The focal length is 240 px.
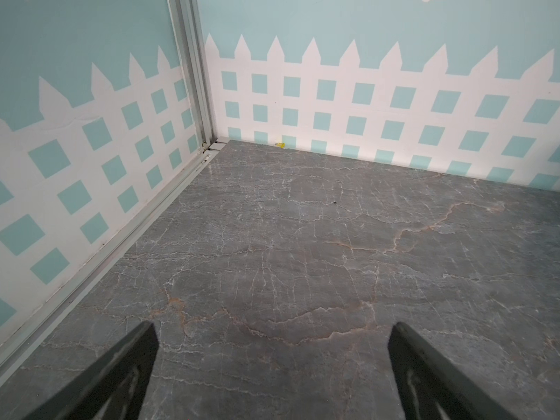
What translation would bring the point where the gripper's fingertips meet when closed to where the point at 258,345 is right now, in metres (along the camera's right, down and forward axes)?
(-0.014, 0.056, 0.101)

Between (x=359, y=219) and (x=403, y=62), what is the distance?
231 mm

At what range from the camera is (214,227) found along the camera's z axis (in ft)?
0.946

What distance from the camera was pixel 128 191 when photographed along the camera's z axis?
1.126 feet

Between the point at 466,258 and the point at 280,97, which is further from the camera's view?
the point at 280,97

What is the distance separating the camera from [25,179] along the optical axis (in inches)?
8.73

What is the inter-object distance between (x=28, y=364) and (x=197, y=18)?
0.459m

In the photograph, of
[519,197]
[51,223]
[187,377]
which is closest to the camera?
[187,377]

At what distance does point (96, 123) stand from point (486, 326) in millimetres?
455

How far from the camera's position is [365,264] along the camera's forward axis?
25.5 cm

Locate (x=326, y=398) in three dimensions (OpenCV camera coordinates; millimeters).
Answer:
(33, 126, 174)

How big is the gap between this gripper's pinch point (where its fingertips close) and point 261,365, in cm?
11.3

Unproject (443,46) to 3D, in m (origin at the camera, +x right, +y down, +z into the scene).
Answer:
(0.224, -0.210, 0.323)

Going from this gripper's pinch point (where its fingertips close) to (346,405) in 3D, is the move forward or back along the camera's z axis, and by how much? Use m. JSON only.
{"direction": "forward", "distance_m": 0.076}

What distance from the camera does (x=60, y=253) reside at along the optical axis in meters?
0.267

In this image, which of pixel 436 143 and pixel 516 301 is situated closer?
pixel 516 301

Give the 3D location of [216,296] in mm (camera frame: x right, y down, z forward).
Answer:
(-61, 77, 226)

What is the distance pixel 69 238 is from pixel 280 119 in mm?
363

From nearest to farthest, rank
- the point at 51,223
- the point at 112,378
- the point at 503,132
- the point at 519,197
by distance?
the point at 112,378, the point at 51,223, the point at 519,197, the point at 503,132

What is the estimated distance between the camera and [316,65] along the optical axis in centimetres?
37.7

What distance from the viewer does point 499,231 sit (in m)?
0.293

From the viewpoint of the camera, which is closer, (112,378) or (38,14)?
(112,378)

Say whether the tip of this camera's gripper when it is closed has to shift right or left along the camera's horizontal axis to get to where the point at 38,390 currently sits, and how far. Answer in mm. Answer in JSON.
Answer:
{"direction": "left", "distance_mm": 174}

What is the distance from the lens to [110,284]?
232mm

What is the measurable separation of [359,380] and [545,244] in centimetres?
27.6

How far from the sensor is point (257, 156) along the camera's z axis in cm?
40.9

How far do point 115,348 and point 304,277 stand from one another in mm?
182
